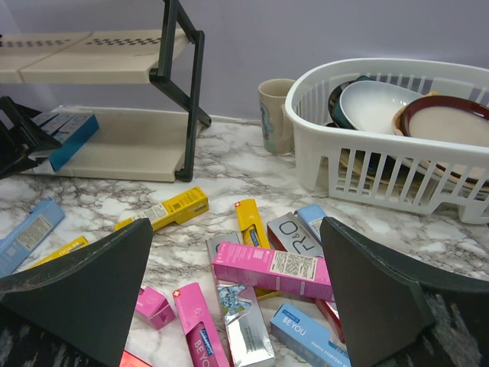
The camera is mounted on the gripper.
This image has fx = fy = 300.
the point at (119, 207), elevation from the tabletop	0.0 inches
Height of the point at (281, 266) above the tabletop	2.9 inches
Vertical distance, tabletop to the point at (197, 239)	0.0 inches
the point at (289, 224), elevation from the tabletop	1.7 inches
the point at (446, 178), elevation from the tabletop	3.9 inches
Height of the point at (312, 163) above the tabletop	3.1 inches
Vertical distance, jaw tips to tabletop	11.1 inches
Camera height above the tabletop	15.6 inches
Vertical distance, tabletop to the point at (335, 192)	0.9 inches
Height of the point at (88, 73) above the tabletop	9.0 inches
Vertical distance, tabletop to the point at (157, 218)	1.3 inches
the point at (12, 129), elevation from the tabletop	6.3 inches
